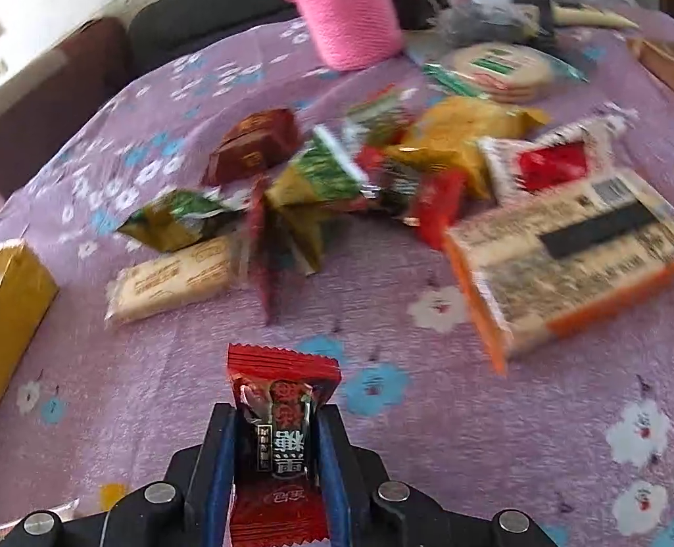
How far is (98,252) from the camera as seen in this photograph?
0.827 feet

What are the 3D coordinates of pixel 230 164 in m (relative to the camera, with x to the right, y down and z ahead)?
(-0.064, -0.068, 0.238)

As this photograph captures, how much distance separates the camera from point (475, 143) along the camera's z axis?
6.85 inches

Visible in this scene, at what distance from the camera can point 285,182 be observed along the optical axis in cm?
18.0

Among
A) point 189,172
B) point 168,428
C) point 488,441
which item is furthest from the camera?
point 189,172

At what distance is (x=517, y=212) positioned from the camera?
15.0cm

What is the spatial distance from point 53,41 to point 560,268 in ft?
7.864

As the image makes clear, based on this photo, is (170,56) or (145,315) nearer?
(145,315)

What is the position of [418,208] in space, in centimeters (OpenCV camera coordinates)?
(3.6, -2.9, 17.6)

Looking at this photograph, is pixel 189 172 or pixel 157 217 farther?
pixel 189 172

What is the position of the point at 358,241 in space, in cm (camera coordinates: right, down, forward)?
(1.0, -1.5, 19.1)

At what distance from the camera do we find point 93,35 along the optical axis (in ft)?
4.176

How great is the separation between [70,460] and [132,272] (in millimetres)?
110

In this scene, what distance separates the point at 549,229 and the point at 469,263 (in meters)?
0.037

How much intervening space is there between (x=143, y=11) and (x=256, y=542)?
1832 millimetres

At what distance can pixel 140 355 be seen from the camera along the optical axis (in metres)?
0.180

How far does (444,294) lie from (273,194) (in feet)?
0.285

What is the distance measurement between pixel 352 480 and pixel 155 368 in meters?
0.128

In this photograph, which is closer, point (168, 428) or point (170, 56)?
point (168, 428)

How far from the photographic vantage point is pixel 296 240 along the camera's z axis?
181 mm

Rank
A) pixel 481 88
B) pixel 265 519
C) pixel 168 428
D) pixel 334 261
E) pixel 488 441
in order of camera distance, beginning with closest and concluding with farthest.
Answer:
pixel 265 519
pixel 488 441
pixel 168 428
pixel 334 261
pixel 481 88

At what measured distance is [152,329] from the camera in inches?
7.43

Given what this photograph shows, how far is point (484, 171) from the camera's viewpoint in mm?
172
